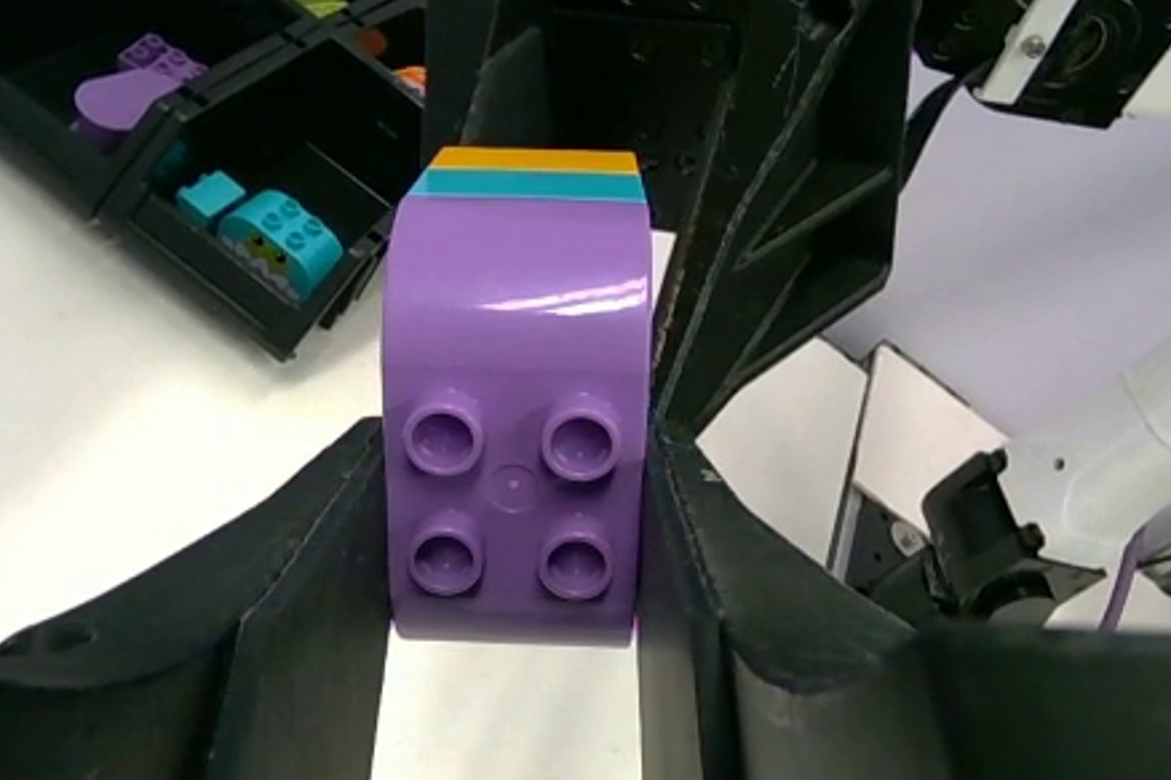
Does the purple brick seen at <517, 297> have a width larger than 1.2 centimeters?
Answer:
yes
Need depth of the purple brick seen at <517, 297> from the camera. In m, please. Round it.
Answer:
about 0.12 meters
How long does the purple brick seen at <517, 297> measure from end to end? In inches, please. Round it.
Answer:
about 2 inches
